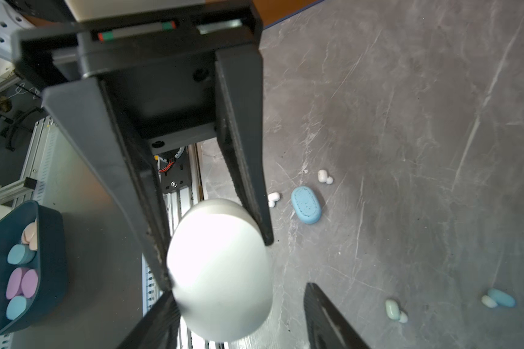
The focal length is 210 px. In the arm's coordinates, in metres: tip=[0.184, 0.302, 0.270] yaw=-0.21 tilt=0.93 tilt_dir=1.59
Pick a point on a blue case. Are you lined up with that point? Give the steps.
Blue case: pixel (306, 205)
Going straight down, the gripper lands at: (240, 293)
Gap right in the picture ≈ 0.041 m
Gap up in the picture ≈ 0.102 m
Picture right, in the arm's axes = (cos(yaw), sin(yaw)) = (cos(-0.21), sin(-0.21)) = (0.978, -0.208)
Picture up, in the arm's axes = (-sin(yaw), cos(yaw)) = (0.208, 0.978)
Move = gap right × picture right + gap up × picture up = 0.041 × (0.978, -0.208) + 0.102 × (0.208, 0.978) = (0.061, 0.091) m
New position = tip + move = (0.184, 0.302) + (0.061, 0.091) = (0.245, 0.393) m
Length of the move = √(0.061² + 0.091²) = 0.110 m
Lined up (within 0.02 m)? 0.110 ≥ 0.02, so no
